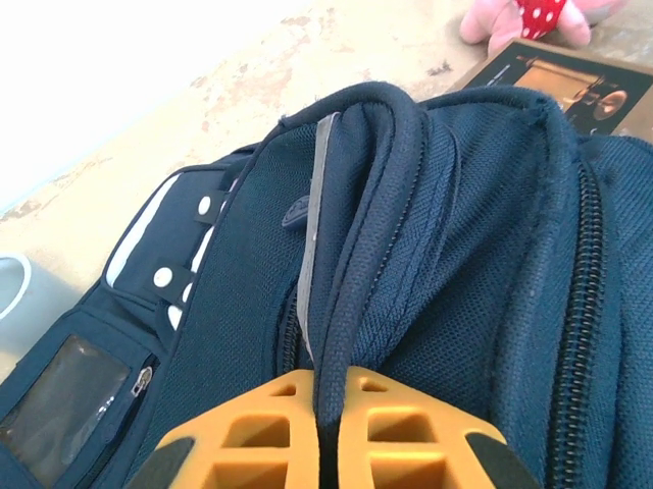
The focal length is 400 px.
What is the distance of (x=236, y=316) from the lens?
0.417ft

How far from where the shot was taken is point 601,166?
0.108m

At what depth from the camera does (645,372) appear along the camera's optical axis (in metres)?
0.087

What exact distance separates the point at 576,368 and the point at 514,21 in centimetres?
47.0

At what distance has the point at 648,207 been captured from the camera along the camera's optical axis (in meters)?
0.102

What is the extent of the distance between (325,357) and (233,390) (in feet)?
0.191

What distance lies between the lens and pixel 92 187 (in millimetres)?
471

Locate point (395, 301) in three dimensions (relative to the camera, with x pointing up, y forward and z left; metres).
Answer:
(-0.013, 0.091, -0.017)

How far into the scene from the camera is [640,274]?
0.094 m

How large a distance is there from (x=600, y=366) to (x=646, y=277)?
0.092ft

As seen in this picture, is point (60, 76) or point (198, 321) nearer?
point (198, 321)

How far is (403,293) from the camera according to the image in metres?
0.092

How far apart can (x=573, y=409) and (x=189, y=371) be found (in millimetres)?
108

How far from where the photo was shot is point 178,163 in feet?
1.541

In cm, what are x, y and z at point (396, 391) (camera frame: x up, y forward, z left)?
(-2.8, 7.7, -1.4)

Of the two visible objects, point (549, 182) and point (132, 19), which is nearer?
point (549, 182)

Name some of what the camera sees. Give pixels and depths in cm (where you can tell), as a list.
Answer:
- white patches [141, 232]
- pink plush toy [520, 18]: 43.2 cm
- book [571, 87]: 38.0 cm
- grey cup [12, 290]
- backpack [459, 265]: 9.7 cm
- clear window pocket [66, 392]

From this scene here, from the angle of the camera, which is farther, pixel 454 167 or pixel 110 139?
pixel 110 139
